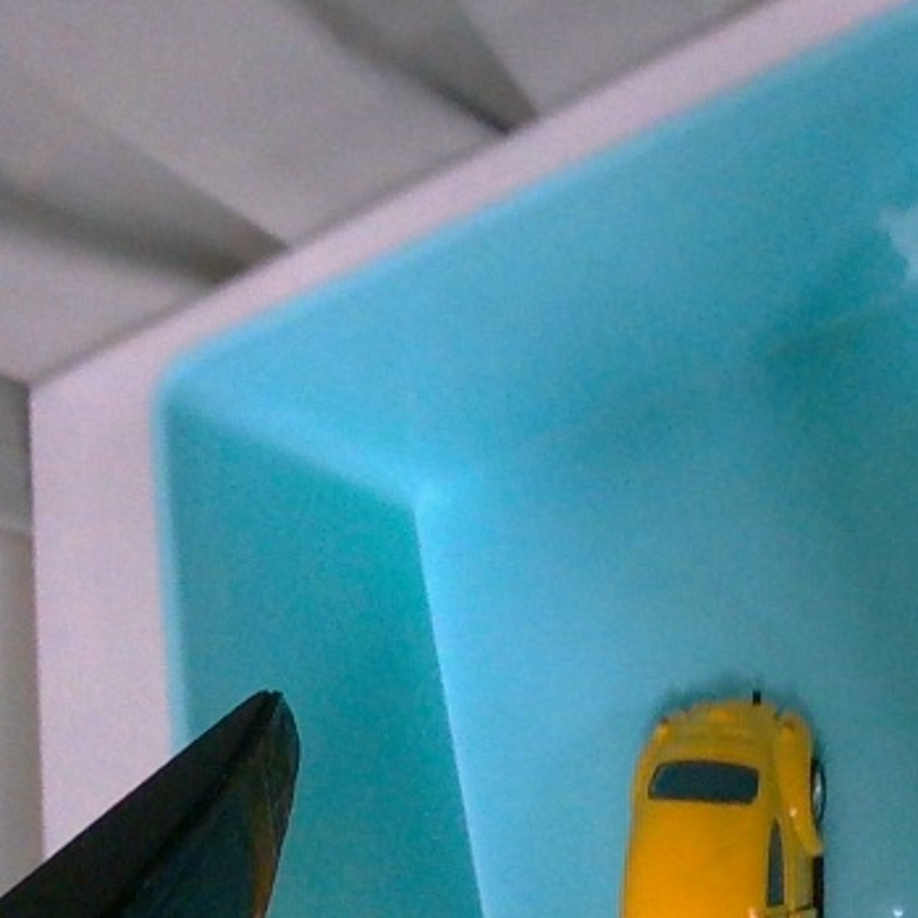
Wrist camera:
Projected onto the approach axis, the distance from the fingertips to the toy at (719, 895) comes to 3 in.
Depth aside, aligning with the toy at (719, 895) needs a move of 1 in right and 5 in down.
